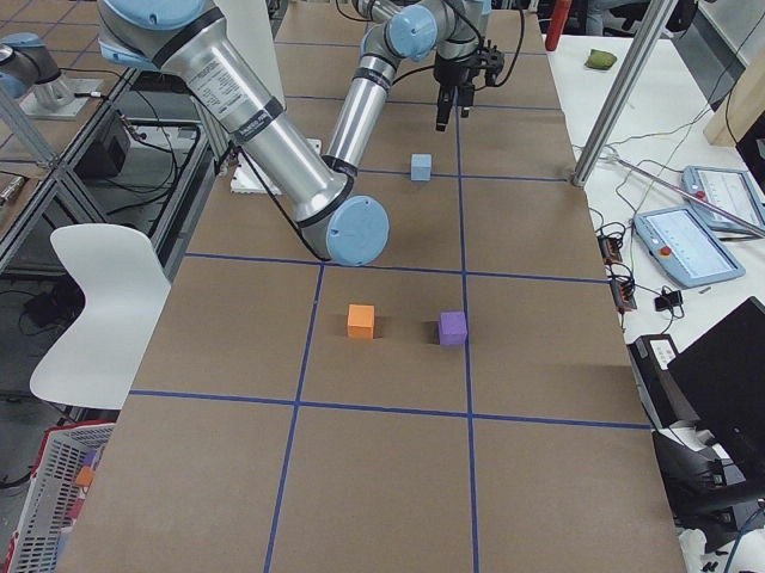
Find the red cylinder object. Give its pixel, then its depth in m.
(560, 17), 2.008 m
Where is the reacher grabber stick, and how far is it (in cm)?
(610, 153), 168.0 cm
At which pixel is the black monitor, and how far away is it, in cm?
(721, 375), 86.9 cm
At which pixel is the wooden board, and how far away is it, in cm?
(741, 108), 159.7 cm
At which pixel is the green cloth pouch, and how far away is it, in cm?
(598, 59), 201.8 cm
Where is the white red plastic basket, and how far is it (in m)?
(68, 457), 1.662 m
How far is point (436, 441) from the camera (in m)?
0.971
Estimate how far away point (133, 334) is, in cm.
157.0
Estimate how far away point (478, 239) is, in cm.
130.4
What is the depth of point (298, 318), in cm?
114.8
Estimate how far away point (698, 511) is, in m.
0.948
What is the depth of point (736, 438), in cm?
89.4
